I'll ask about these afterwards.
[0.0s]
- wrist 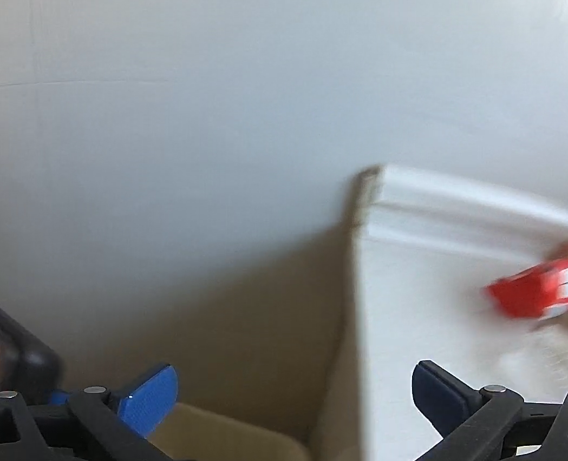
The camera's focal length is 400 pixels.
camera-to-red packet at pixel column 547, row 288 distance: 262 millimeters
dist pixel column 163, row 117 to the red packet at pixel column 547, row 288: 343 millimeters
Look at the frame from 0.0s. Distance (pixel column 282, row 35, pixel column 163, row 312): 328 millimeters
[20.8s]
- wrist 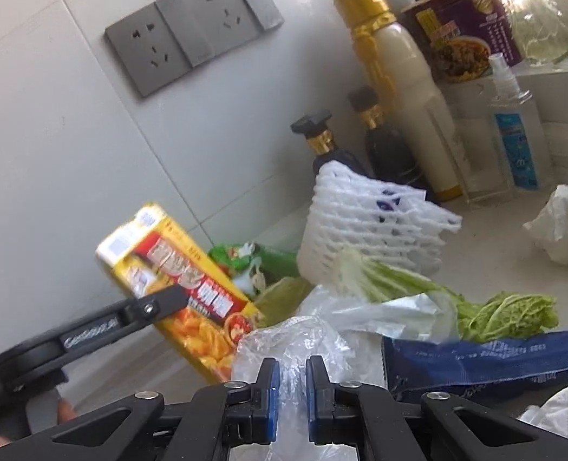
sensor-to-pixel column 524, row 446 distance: 57 millimeters
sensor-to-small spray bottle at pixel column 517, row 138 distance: 330 millimeters
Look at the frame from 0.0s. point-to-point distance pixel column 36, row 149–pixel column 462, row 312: 423 millimeters
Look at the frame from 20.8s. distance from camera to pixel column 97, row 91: 366 millimeters
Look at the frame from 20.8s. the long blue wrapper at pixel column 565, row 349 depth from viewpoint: 158 millimeters
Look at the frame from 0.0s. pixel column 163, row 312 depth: 453 millimeters
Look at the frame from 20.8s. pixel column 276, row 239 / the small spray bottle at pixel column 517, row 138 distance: 272 millimeters
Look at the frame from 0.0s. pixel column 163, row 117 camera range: 329 millimeters
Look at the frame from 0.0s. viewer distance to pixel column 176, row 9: 277 millimeters
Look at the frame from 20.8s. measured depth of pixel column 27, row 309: 372 millimeters
